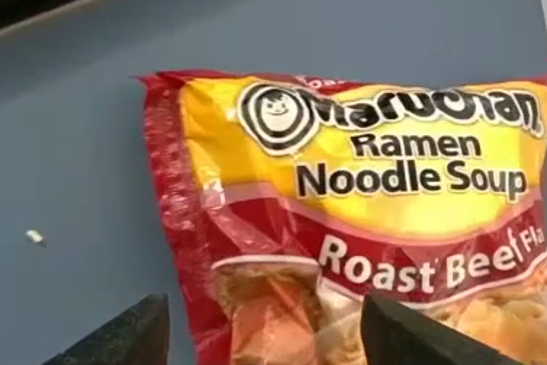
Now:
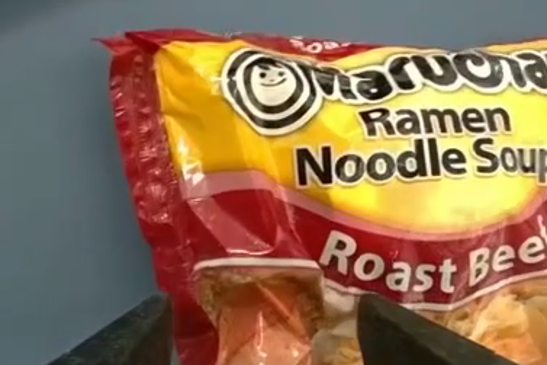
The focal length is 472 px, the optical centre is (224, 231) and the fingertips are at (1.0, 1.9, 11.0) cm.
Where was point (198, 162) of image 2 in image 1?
[216, 177]
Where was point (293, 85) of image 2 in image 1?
[295, 113]
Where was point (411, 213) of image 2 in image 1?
[395, 221]
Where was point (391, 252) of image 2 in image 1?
[377, 255]
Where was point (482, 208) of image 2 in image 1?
[456, 220]
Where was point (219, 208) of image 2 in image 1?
[234, 215]
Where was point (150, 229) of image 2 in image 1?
[173, 235]
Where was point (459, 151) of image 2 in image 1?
[434, 171]
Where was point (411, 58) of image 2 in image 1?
[396, 94]
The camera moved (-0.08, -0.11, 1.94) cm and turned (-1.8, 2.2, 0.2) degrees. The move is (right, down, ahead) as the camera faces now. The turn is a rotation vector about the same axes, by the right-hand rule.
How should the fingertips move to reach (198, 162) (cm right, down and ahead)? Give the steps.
Match in image 1: (216, 177)
Lens distortion: small
With the camera's turn undone = (216, 177) rotated by (1.8, -2.2, -0.2) degrees = (198, 162)
Shift in x = 198 − 198 = 0 px, too small to triangulate
Depth ≈ 10.1 cm
Right of the camera = (x − centre x) × depth ÷ focal length = (198 − 224) × 10.1 ÷ 472 = -0.6 cm
Down from the camera = (y − centre y) × depth ÷ focal length = (162 − 231) × 10.1 ÷ 472 = -1.5 cm
From the fingertips = (right, down, depth) − fingertips = (-0.6, -1.5, 10.1) − (1.0, 1.9, 11.0) = (-1.6, -3.4, -0.9) cm
Between the fingers? no
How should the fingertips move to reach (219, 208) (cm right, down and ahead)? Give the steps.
Match in image 1: (234, 215)
Lens distortion: small
With the camera's turn undone = (234, 215) rotated by (1.8, -2.2, -0.2) degrees = (216, 200)
Shift in y = 200 − 208 = -8 px, too small to triangulate
Depth ≈ 10.0 cm
Right of the camera = (x − centre x) × depth ÷ focal length = (219 − 224) × 10.0 ÷ 472 = -0.1 cm
Down from the camera = (y − centre y) × depth ÷ focal length = (208 − 231) × 10.0 ÷ 472 = -0.5 cm
From the fingertips = (right, down, depth) − fingertips = (-0.1, -0.5, 10.0) − (1.0, 1.9, 11.0) = (-1.1, -2.4, -1.0) cm
Between the fingers? no
